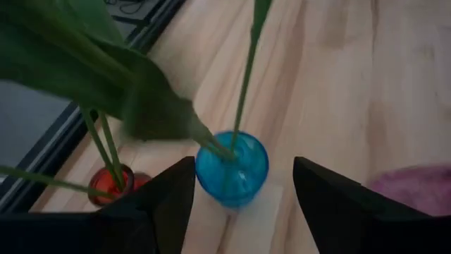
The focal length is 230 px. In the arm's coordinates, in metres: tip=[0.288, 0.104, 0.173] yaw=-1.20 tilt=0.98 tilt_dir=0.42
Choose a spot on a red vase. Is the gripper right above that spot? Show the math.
Red vase: at (110, 185)
Spot straight below the gripper: (249, 240)
Offset right in the image ~ -0.113 m
Offset up in the image ~ 0.025 m
Image right, in the arm's axes = (cos(yaw), sin(yaw)) = (cos(-1.20), sin(-1.20)) = (0.362, -0.932)
Image up, in the arm's axes = (-sin(yaw), cos(yaw)) = (0.932, 0.362)
Move = offset right * image right + offset up * image up = -0.113 * (0.362, -0.932) + 0.025 * (0.932, 0.362) = (-0.018, 0.114) m
New position = tip + move = (0.288, 0.104) + (-0.018, 0.114) = (0.270, 0.218) m
Length of the move = sqrt((-0.018)**2 + 0.114**2) = 0.115 m
Lined up (within 0.02 m)? 0.115 >= 0.02, so no
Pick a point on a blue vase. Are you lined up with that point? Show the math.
Blue vase: at (231, 168)
Spot straight below the gripper: (249, 240)
Offset right in the image ~ -0.013 m
Offset up in the image ~ 0.045 m
Image right, in the arm's axes = (cos(yaw), sin(yaw)) = (cos(-1.20), sin(-1.20)) = (0.362, -0.932)
Image up, in the arm's axes = (-sin(yaw), cos(yaw)) = (0.932, 0.362)
Move = offset right * image right + offset up * image up = -0.013 * (0.362, -0.932) + 0.045 * (0.932, 0.362) = (0.037, 0.028) m
New position = tip + move = (0.288, 0.104) + (0.037, 0.028) = (0.325, 0.132) m
Length of the move = sqrt(0.037**2 + 0.028**2) = 0.046 m
Lined up (within 0.02 m)? 0.046 >= 0.02, so no
